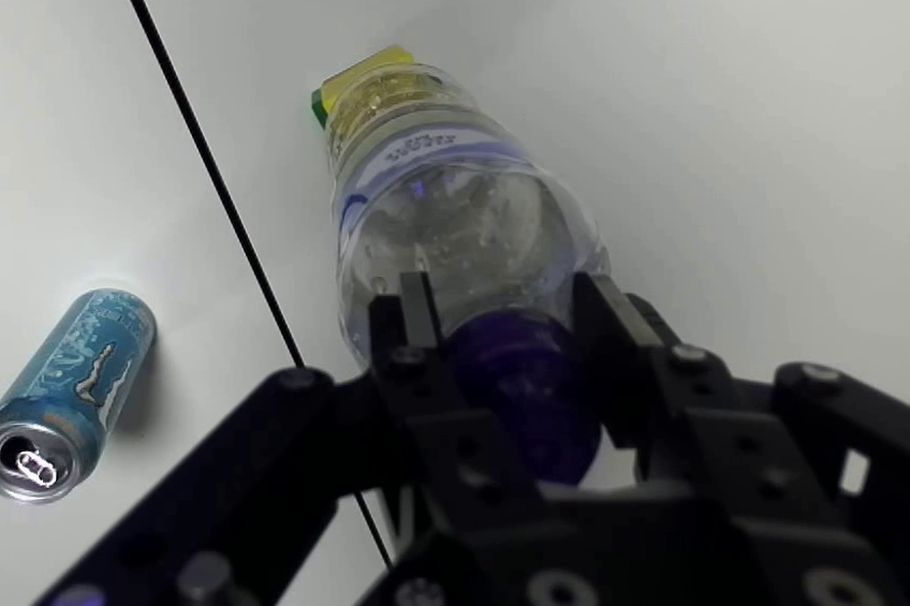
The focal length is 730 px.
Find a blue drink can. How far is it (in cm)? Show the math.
Pixel: (54, 417)
Opposite edges: (27, 366), (112, 426)
Size in pixels = sqrt((112 - 27)**2 + (426 - 366)**2) = 104 px
True size ~ 6.2 cm
Distance = focal length * true size / size in pixels = 730 * 6.2 / 104 = 43.5 cm
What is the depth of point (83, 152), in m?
0.51
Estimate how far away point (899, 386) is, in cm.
61.4
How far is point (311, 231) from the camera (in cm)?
53.8
